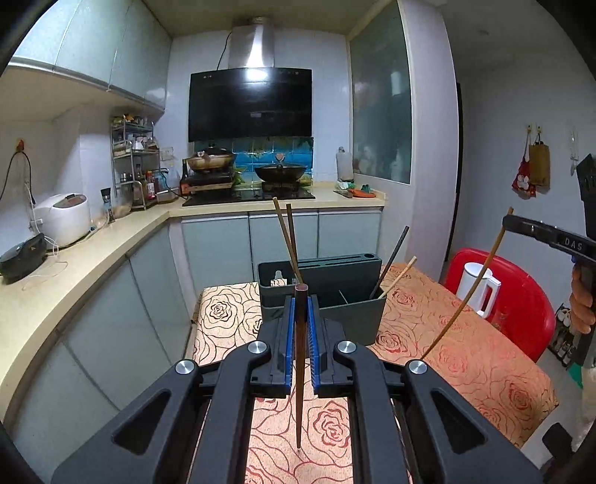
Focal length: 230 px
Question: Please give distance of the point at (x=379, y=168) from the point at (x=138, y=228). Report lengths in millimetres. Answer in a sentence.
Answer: The point at (x=138, y=228) lies at a distance from the point at (x=379, y=168) of about 1324mm.

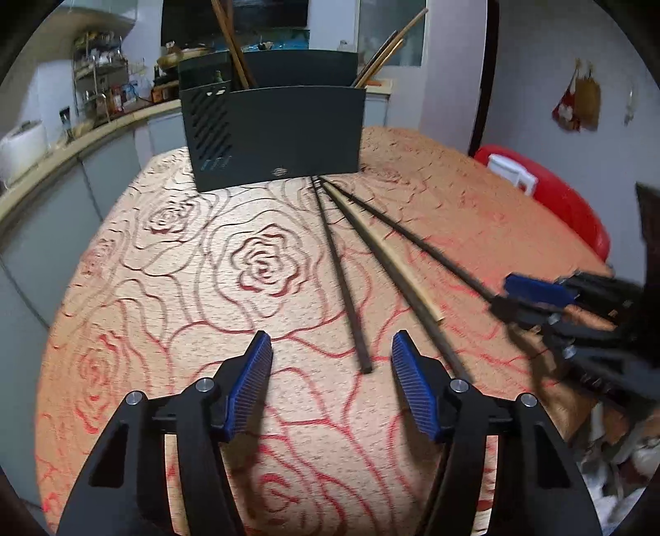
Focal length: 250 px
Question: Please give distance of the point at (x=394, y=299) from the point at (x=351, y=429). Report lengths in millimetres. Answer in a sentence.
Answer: The point at (x=351, y=429) lies at a distance from the point at (x=394, y=299) of about 86mm.

